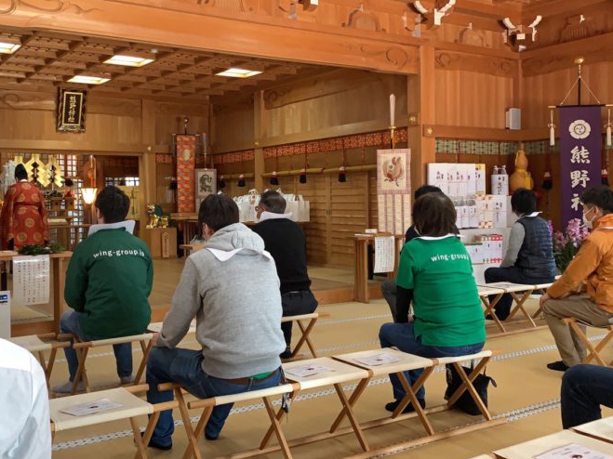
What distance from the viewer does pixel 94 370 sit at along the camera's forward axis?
15.6 feet

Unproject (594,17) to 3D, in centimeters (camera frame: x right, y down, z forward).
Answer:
(355, -263, 859)

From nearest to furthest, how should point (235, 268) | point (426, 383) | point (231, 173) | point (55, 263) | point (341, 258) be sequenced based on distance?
point (235, 268), point (426, 383), point (55, 263), point (341, 258), point (231, 173)

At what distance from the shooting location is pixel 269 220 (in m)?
4.75

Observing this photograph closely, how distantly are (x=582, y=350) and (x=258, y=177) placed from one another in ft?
26.1

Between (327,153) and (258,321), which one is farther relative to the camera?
(327,153)

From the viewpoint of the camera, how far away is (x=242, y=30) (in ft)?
22.9

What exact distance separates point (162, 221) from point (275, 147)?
260 centimetres

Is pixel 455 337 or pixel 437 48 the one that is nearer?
pixel 455 337

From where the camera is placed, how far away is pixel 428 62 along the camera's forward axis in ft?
27.7

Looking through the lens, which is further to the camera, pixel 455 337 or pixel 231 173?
pixel 231 173

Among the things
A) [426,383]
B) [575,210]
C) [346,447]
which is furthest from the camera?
[575,210]

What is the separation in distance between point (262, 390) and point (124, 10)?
182 inches

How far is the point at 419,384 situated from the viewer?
11.4 ft

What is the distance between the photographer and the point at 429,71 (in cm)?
845

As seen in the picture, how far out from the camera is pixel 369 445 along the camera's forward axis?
3390 millimetres

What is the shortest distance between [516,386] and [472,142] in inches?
200

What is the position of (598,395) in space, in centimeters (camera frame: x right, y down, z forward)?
(112, 64, 270)

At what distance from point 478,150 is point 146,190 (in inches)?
257

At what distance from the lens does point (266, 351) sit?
113 inches

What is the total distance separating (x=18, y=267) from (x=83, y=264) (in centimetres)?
235

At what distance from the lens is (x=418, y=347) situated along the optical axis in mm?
3557

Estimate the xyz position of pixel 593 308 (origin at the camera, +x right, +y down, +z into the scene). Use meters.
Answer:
(1.83, 0.51, 4.46)
